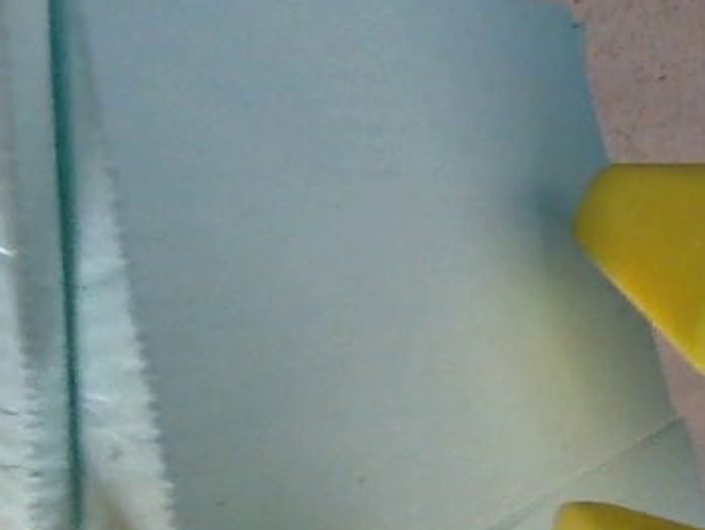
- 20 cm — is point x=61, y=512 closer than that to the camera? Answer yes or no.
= Yes.
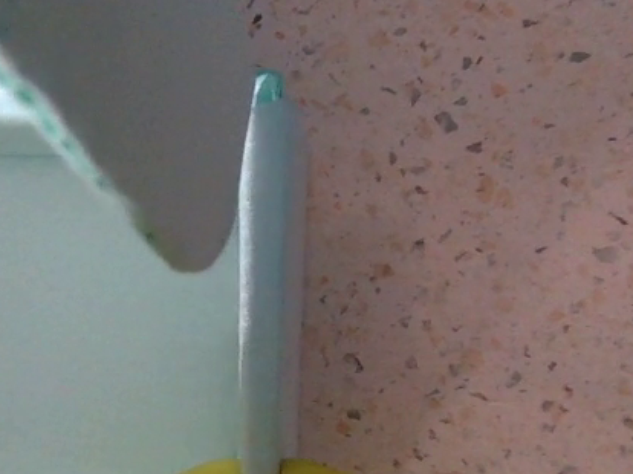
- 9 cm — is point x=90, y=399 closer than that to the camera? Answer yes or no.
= No.
